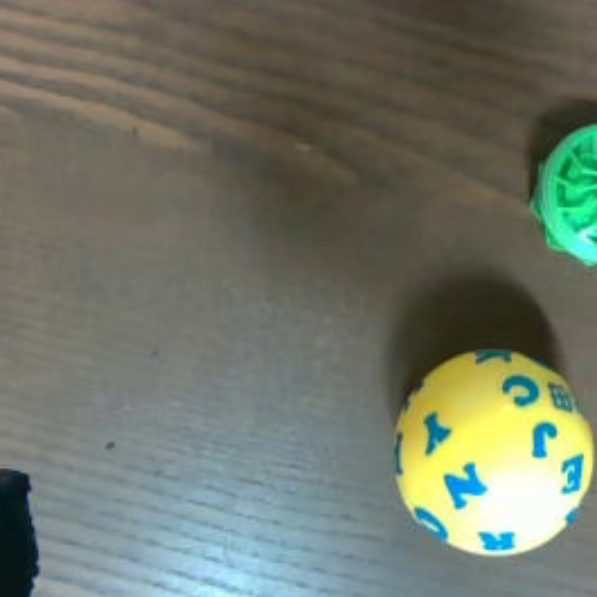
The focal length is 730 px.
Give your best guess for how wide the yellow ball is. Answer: approx. 6.1 cm
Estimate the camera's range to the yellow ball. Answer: approx. 21.9 cm
